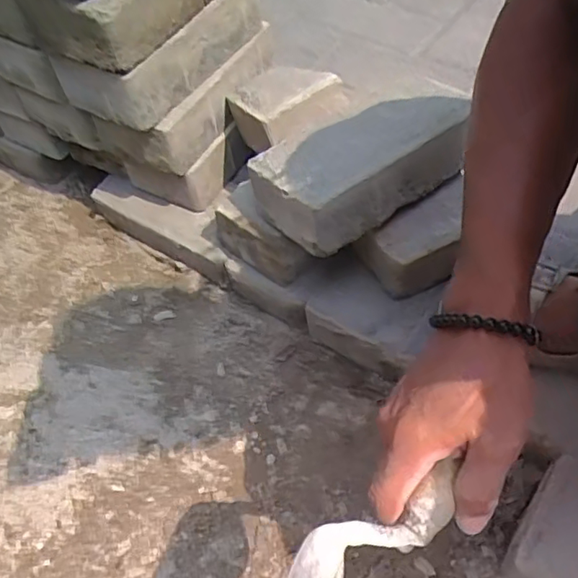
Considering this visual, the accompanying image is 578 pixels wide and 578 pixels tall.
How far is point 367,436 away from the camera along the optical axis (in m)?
0.562

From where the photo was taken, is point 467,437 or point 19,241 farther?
point 19,241

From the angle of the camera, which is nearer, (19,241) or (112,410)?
(112,410)

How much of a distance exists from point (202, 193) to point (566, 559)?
48.2 cm

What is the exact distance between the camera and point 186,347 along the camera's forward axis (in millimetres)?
631

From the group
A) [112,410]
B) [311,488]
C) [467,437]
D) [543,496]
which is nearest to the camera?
[467,437]

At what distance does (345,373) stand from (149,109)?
321mm

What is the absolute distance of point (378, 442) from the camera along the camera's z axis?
55.7 centimetres

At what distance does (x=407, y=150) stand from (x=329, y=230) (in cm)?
9.6

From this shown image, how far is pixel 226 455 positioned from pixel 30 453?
198 mm

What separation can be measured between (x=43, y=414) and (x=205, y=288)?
215mm

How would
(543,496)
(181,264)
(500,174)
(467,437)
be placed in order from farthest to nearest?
(181,264) → (543,496) → (500,174) → (467,437)

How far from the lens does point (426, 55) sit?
819mm

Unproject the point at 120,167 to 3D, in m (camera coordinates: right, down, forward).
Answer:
(-0.196, -0.141, 0.675)

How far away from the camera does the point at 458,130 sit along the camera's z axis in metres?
0.514

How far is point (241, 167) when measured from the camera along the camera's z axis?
67.5 centimetres

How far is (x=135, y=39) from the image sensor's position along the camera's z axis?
19.01 inches

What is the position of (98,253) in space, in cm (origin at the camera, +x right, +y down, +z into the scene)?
(-23.4, -4.4, 71.2)

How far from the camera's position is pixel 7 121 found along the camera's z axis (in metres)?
0.697

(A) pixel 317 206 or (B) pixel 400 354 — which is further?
(B) pixel 400 354

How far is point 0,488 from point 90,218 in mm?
334

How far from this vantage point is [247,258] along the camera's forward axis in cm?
59.4

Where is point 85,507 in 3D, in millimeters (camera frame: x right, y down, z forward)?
(-191, 206, 546)
